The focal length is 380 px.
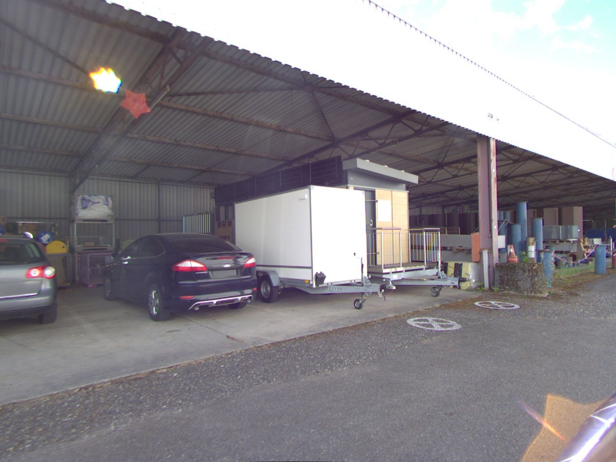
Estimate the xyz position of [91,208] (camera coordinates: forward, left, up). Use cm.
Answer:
(1268, 735, 73)

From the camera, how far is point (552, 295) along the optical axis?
8971 mm

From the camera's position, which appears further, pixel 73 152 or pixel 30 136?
pixel 73 152

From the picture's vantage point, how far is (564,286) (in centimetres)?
1054

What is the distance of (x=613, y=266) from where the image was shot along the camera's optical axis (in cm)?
1652

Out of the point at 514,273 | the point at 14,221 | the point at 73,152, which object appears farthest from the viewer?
the point at 14,221

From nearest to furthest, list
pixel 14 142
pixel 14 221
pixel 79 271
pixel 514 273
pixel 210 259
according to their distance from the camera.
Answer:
pixel 210 259 → pixel 514 273 → pixel 79 271 → pixel 14 142 → pixel 14 221

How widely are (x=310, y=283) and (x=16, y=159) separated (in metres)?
13.3

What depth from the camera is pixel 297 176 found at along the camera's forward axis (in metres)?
11.0

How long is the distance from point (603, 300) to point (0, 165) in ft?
64.2

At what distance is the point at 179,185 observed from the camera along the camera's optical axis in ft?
62.8

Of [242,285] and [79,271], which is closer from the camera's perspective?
[242,285]

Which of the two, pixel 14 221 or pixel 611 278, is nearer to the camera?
pixel 611 278

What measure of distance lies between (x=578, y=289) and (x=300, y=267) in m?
7.35

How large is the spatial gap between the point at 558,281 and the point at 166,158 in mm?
14340

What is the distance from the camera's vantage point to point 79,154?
1371 cm

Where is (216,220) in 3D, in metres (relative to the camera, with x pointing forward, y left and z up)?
(14.76, 3.56, 0.39)

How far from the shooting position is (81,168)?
45.9 ft

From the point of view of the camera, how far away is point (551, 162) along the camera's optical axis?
71.4ft

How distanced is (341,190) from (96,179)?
1340 cm

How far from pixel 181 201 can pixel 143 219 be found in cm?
212

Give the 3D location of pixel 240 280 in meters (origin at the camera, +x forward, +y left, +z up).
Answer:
(6.60, 1.19, -0.83)

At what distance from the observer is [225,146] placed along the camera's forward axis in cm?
1454
